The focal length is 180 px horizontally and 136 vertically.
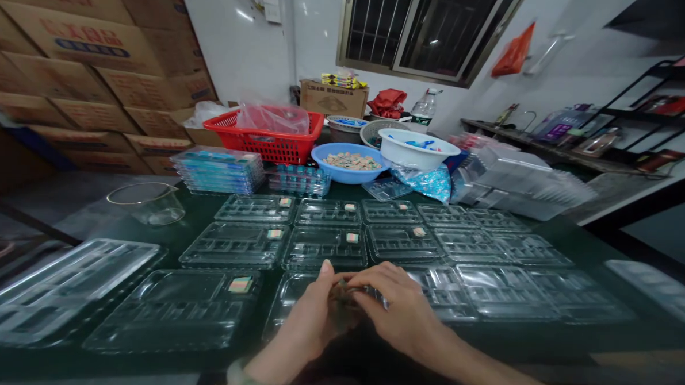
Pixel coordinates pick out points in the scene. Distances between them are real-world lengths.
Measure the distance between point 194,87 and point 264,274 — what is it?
1616mm

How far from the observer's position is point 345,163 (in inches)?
26.07

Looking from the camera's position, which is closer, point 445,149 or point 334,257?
point 334,257

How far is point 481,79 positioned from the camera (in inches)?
60.68

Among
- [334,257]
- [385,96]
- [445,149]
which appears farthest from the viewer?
[385,96]

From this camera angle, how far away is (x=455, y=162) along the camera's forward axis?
682 mm

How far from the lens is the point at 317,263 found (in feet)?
1.075

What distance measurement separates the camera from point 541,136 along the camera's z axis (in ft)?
4.220

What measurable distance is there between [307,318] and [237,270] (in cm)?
19.2

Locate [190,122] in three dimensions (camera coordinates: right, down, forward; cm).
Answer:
(-96.2, -60.1, 123.4)

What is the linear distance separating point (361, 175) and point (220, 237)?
410 millimetres

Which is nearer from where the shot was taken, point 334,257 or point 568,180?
point 334,257

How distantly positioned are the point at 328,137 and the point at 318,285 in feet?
2.887

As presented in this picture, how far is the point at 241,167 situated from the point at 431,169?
1.701 ft

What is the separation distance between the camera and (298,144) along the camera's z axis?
610 mm

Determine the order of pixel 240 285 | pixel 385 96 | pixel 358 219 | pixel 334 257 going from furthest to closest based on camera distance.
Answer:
pixel 385 96
pixel 358 219
pixel 334 257
pixel 240 285

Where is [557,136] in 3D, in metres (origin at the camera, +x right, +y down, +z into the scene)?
(1.512, -0.532, 1.172)

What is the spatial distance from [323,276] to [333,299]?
47 mm

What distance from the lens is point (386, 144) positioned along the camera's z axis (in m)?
0.594

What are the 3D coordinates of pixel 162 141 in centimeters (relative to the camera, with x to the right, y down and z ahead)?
(-123.4, -47.2, 134.9)

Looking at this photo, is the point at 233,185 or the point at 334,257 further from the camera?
the point at 233,185

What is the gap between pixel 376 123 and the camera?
2.667ft

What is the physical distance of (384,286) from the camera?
7.17 inches
